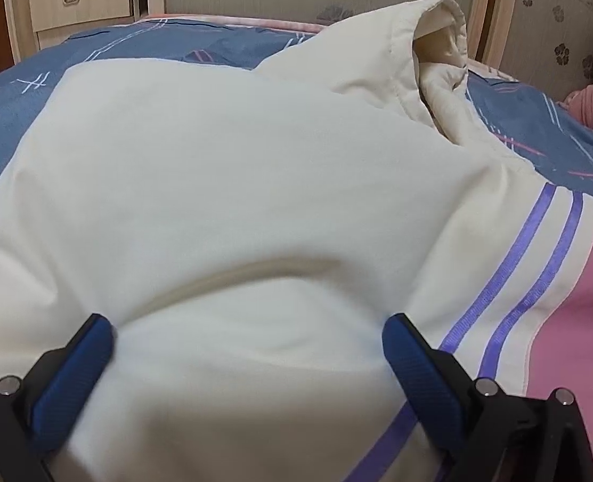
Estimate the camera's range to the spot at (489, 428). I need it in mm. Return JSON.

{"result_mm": 55}

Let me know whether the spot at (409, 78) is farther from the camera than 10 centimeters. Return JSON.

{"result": true}

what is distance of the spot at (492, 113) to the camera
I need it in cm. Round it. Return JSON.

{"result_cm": 45}

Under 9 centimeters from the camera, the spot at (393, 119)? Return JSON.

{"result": false}

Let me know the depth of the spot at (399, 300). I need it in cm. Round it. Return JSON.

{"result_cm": 12}

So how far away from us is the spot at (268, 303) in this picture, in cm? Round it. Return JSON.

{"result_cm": 11}

